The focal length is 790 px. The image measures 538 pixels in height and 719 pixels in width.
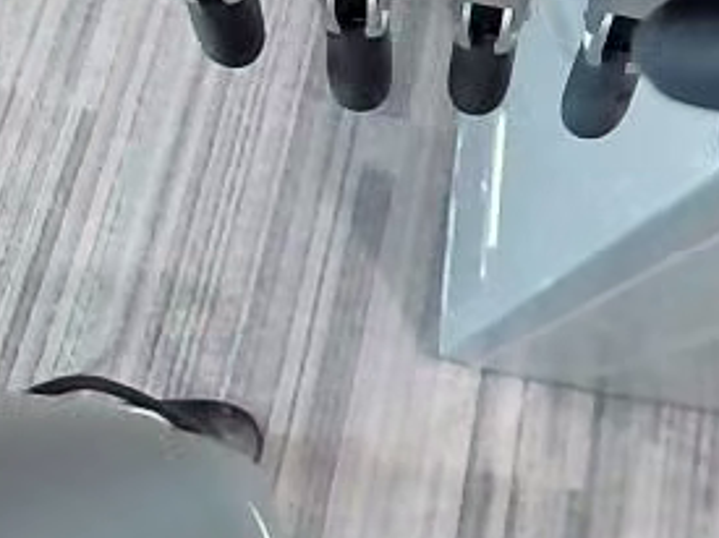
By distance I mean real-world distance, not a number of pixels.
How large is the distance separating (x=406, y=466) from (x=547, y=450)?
0.371 feet

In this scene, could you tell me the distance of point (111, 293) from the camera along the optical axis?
619 millimetres

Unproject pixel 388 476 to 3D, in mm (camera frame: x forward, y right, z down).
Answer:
(605, 24, 156)

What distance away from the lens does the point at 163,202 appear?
63.9 centimetres

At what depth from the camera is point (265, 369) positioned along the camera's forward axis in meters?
0.62

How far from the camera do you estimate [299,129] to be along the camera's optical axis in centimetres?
66.2

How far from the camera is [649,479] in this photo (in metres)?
0.62

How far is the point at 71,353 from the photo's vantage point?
60.8 centimetres

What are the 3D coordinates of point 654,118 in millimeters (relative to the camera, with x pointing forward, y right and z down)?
(270, 106, -54)

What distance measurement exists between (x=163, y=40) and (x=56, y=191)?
0.477 ft

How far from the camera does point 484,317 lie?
49.1 cm

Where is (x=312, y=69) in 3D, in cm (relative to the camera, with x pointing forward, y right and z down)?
(67.5, -3.7, -16.7)

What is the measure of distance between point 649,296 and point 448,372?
281mm

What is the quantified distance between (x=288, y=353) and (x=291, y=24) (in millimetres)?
277

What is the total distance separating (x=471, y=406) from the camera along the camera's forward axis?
0.62 metres

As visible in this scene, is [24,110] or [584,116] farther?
[24,110]

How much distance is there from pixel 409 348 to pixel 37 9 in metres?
0.39

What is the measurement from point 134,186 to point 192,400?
16.8 cm

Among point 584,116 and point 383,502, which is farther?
point 383,502

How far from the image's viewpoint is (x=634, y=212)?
285 millimetres
